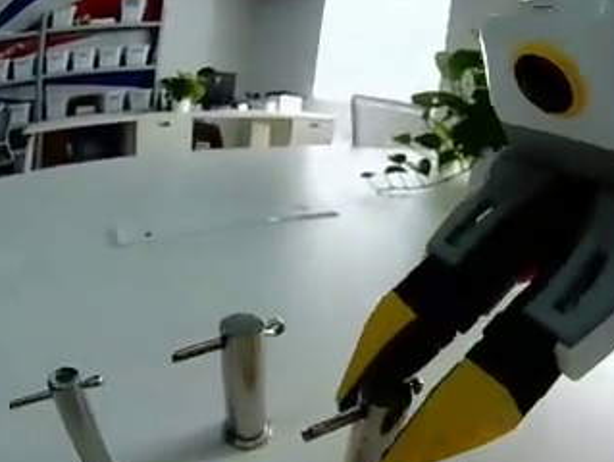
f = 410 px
what's the real distance the surface at 129,133 to the surface at 407,93
Answer:
2.22 meters
State how much farther from the camera the surface at 314,8 is than the surface at 407,93.
Answer:
0.97 meters
Can you measure the surface at 555,129 to the surface at 495,189?
Answer:
0.04 meters
How much deeper does the surface at 20,151 sit in the image than the surface at 555,129?
Answer:
3.50 meters
